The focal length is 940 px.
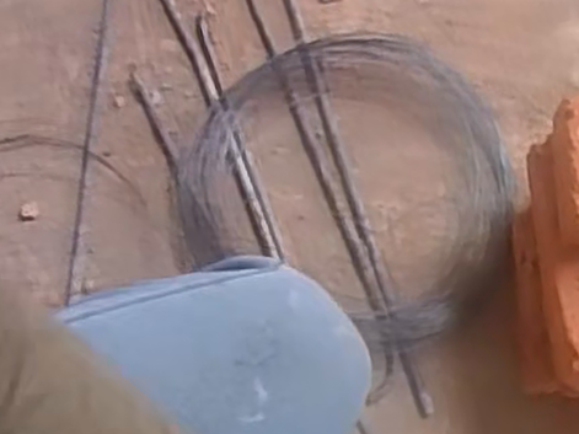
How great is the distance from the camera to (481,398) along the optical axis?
0.773 m

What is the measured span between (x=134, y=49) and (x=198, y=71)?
0.210 ft

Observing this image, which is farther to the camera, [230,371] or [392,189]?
[392,189]

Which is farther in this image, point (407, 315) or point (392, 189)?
point (392, 189)

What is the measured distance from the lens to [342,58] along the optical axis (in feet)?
2.904

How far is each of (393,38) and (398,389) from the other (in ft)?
1.072

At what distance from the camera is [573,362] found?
0.638 meters

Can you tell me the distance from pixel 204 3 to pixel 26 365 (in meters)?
0.608

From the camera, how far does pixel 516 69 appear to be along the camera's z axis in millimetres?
906

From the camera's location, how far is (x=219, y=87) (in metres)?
0.898

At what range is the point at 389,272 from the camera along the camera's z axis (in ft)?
2.663

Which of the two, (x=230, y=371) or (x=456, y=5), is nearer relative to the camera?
(x=230, y=371)

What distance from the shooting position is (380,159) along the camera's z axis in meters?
0.875

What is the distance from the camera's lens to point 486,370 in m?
0.778

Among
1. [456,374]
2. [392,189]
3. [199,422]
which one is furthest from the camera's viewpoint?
[392,189]

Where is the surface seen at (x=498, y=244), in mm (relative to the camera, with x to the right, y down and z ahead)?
(186, 24, 818)

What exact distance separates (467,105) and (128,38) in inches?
12.89

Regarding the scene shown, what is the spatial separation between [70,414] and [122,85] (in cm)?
55.1

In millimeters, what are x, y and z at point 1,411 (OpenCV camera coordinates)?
(-112, 77, 385)

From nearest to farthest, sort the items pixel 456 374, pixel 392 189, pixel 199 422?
1. pixel 199 422
2. pixel 456 374
3. pixel 392 189

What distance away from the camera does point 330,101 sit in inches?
34.86

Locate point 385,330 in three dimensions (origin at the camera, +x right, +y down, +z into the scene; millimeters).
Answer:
(80, 94, 775)
